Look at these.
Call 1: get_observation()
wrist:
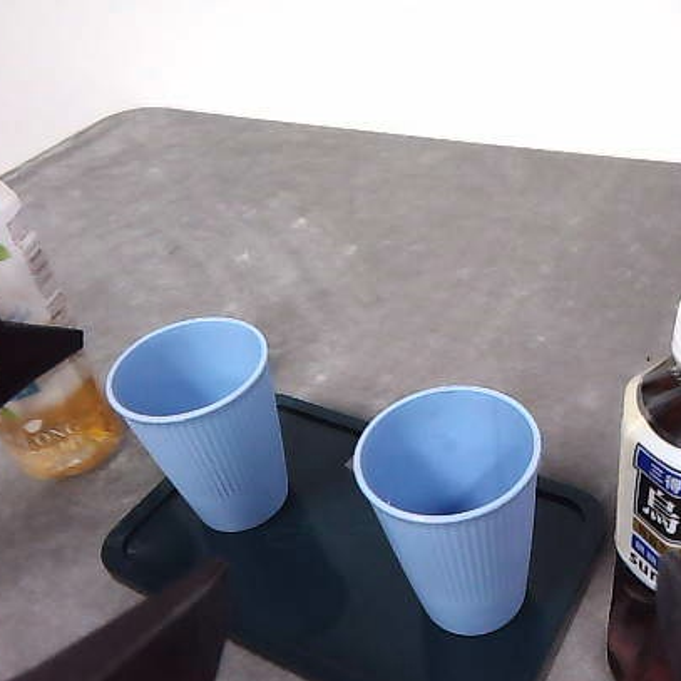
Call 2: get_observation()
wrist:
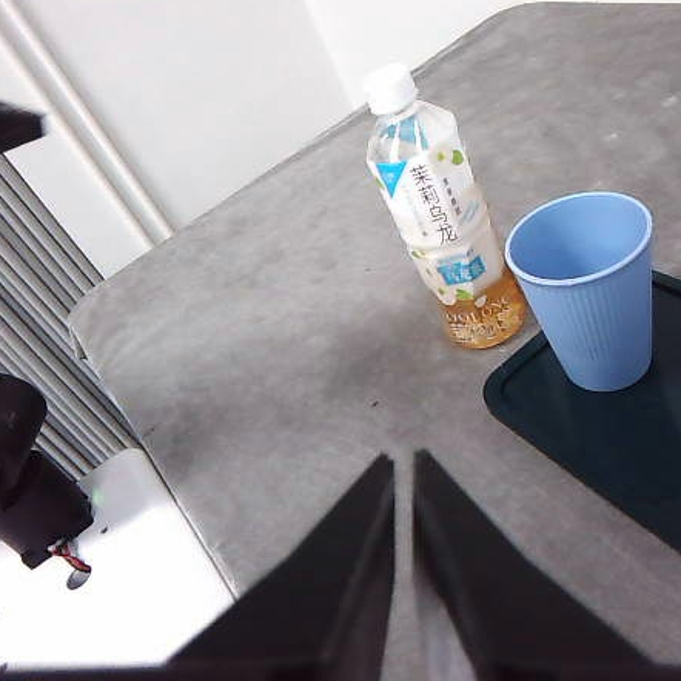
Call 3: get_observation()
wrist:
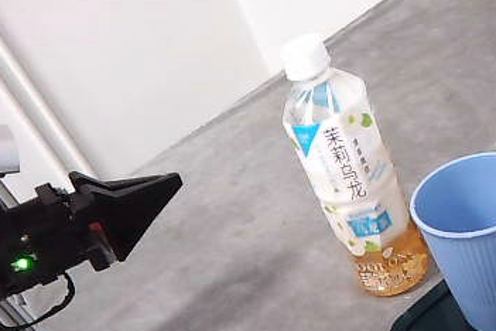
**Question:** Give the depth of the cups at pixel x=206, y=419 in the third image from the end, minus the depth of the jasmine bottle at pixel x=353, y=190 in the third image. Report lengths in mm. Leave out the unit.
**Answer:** -63

